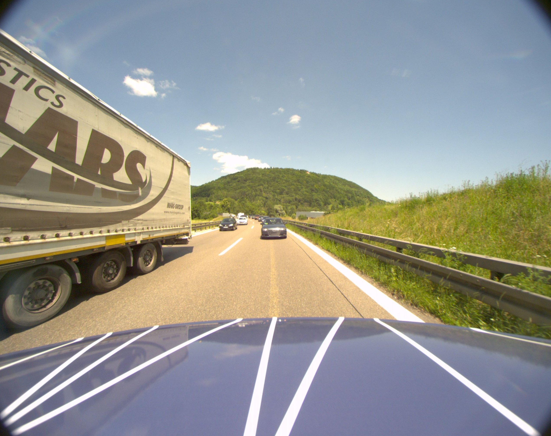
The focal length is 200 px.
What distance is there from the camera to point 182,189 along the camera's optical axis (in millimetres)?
7847

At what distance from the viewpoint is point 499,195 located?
300 inches

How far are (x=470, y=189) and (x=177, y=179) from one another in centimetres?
1339

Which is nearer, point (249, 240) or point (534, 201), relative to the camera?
point (534, 201)

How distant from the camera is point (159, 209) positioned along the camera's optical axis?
6.12 meters

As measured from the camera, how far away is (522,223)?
5398mm

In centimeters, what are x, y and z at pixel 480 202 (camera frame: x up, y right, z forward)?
(56, 749, 723)

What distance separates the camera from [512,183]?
727cm

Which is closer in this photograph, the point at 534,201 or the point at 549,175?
the point at 534,201

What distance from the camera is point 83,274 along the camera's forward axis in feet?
12.4

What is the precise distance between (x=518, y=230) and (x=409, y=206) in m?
7.60

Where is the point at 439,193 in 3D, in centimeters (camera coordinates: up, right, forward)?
(132, 900, 1089)

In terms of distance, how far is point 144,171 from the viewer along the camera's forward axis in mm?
5464

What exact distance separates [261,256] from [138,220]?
4.45 metres

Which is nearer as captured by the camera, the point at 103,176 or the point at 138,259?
the point at 103,176

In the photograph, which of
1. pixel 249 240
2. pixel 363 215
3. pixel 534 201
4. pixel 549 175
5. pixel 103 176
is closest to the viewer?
pixel 103 176

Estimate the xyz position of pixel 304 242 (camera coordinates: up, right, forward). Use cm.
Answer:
(-145, 173, 1180)

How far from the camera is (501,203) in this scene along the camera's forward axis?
6.42m

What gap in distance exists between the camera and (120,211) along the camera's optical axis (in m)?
4.53

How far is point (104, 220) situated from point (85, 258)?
0.82m

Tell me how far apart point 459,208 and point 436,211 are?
1073 millimetres

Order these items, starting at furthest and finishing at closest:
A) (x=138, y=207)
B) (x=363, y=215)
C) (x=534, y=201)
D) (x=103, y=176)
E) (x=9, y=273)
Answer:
1. (x=363, y=215)
2. (x=534, y=201)
3. (x=138, y=207)
4. (x=103, y=176)
5. (x=9, y=273)

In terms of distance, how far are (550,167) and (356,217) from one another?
1280 cm
